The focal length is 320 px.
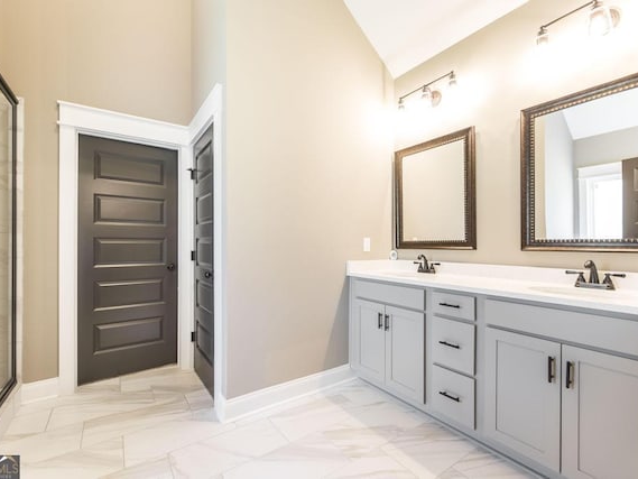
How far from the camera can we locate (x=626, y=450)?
50.9 inches

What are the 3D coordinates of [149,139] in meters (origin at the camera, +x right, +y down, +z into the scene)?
(-1.46, -0.86, 2.72)

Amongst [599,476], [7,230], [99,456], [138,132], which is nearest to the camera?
[599,476]

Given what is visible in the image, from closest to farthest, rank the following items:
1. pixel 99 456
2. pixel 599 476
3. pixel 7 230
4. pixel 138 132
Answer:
pixel 599 476, pixel 99 456, pixel 7 230, pixel 138 132

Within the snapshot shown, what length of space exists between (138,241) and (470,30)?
3.10 m

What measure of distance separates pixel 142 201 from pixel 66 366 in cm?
139

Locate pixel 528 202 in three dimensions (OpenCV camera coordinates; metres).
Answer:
(1.32, -0.23, 2.09)

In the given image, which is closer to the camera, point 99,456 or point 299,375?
point 99,456

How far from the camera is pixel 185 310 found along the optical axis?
290cm

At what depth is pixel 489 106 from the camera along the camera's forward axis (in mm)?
2303

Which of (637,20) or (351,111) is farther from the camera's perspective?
(351,111)

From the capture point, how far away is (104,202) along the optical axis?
257cm

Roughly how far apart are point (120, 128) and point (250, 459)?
2582mm

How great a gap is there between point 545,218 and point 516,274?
386 millimetres

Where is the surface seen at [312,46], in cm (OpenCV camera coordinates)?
(-5, -145, 243)

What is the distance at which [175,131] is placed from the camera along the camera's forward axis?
2832 mm

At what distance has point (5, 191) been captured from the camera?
204 cm

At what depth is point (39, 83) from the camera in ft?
7.50

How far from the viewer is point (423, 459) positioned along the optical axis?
1717mm

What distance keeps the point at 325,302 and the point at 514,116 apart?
183 cm

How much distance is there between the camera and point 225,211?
203 centimetres

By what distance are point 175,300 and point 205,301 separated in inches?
22.3

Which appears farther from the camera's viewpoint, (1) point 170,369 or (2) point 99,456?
(1) point 170,369
